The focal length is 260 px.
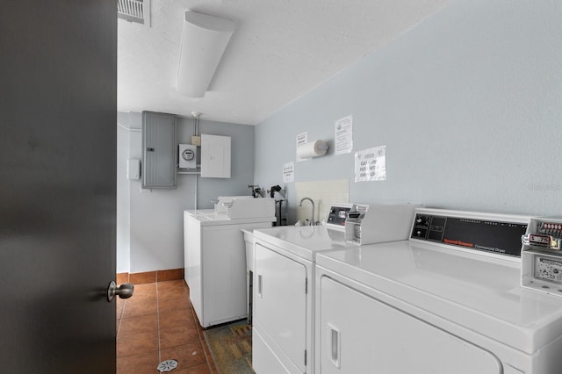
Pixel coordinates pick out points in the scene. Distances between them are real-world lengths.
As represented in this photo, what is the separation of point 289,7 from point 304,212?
1.81m

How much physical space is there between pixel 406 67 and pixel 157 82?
6.99ft

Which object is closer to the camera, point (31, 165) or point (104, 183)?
point (31, 165)

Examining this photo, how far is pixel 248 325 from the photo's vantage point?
248cm

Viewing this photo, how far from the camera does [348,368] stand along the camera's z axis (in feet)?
3.22

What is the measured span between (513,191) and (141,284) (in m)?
3.86

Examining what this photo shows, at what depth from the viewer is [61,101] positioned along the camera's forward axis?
50 centimetres

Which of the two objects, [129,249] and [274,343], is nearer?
[274,343]

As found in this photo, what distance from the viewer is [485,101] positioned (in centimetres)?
125

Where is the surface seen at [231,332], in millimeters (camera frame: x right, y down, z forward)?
(-447, 1308, 2359)

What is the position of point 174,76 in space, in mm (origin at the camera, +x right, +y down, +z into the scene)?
(-953, -984, 2340)

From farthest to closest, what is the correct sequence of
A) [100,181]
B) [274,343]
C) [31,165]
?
[274,343] > [100,181] > [31,165]

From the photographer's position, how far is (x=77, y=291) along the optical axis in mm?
585

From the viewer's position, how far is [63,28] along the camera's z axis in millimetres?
507

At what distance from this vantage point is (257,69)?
2.20 m

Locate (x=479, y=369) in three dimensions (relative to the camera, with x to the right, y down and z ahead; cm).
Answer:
(46, 43, 61)

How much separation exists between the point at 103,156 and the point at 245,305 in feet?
7.20

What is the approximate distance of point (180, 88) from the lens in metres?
2.37

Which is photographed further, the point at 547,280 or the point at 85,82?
the point at 547,280

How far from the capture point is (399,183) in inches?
66.2

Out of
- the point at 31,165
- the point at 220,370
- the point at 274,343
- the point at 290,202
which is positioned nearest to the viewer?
the point at 31,165

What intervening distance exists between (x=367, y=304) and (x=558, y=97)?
3.59 ft

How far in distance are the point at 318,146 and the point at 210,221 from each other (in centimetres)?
120
